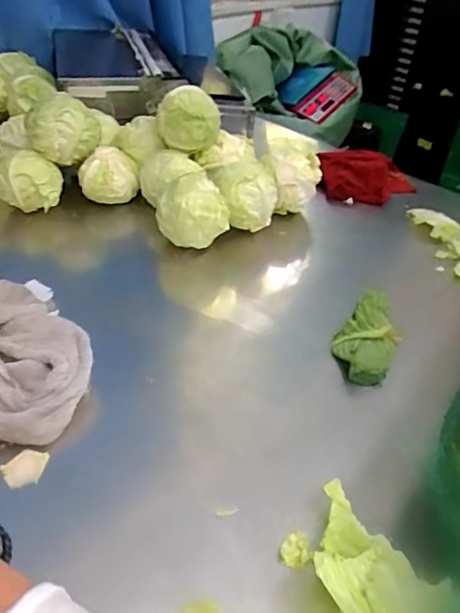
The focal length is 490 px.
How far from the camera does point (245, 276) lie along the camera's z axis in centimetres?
87.6

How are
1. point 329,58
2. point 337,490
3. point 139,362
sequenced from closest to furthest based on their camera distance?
1. point 337,490
2. point 139,362
3. point 329,58

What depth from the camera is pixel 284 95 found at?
179.7 cm

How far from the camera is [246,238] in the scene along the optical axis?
87.0cm

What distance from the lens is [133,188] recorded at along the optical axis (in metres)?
0.906

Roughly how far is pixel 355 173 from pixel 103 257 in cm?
54.5

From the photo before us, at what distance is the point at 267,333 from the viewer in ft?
2.246

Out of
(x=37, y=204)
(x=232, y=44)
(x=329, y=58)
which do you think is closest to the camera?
(x=37, y=204)

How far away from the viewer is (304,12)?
2.057 metres

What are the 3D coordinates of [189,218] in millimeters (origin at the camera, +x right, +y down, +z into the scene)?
(-64, -137, 762)

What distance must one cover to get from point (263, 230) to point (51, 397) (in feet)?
1.636

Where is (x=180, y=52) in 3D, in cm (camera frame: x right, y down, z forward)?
(-14.5, -75.5, 145.4)

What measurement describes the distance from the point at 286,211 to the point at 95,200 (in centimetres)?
35.4

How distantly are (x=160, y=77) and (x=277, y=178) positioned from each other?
1.362 ft

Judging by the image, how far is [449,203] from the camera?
3.459 ft

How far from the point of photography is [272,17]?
2022 mm

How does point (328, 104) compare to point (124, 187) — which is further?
point (328, 104)

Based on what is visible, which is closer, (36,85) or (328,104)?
(36,85)

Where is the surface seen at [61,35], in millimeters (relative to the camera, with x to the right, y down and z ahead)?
(-478, -771, 1394)

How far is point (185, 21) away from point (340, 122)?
2.270 ft

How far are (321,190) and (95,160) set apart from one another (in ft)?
1.476

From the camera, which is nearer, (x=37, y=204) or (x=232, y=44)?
(x=37, y=204)

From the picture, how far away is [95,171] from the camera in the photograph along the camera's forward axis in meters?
0.864
